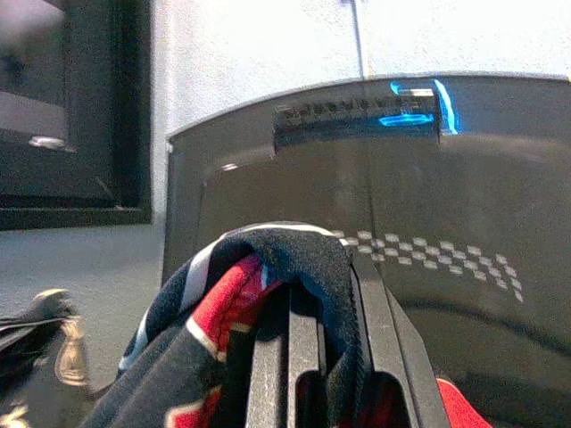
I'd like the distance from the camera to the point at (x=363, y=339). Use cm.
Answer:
6.9
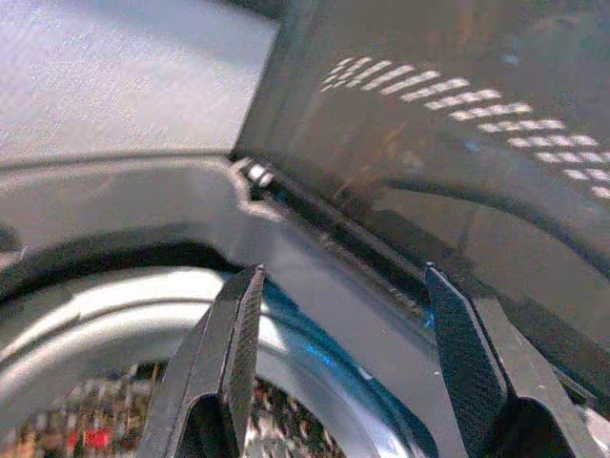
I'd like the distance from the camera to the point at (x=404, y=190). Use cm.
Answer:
29.7
